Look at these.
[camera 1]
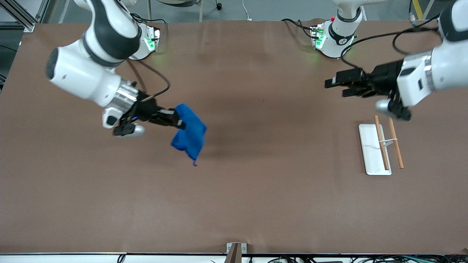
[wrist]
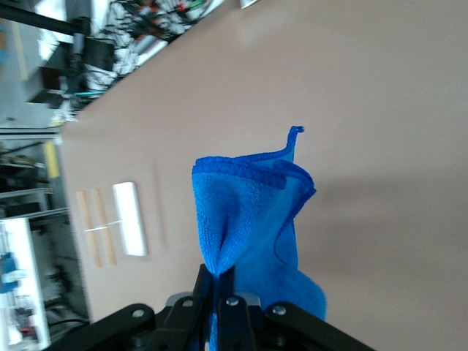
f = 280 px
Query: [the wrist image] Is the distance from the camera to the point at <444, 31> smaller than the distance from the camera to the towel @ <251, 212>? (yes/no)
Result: No
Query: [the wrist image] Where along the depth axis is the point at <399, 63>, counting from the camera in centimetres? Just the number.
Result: 38.9
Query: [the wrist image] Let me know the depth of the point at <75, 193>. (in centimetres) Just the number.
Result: 124.3
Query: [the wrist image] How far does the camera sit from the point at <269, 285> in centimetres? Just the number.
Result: 15.6
